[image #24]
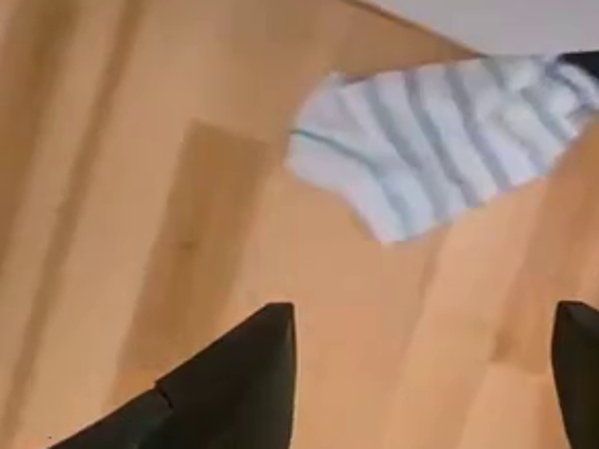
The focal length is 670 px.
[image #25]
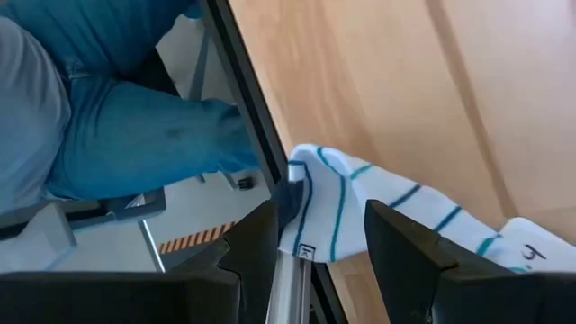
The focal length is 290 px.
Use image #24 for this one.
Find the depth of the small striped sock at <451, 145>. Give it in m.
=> Approx. 0.305 m.
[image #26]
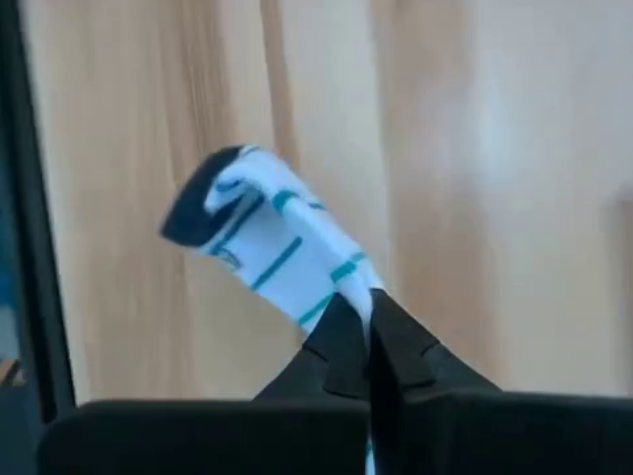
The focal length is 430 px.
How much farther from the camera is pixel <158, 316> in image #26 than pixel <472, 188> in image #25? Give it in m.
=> 0.031 m.
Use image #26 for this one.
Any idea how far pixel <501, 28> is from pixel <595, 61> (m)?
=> Approx. 0.036 m.
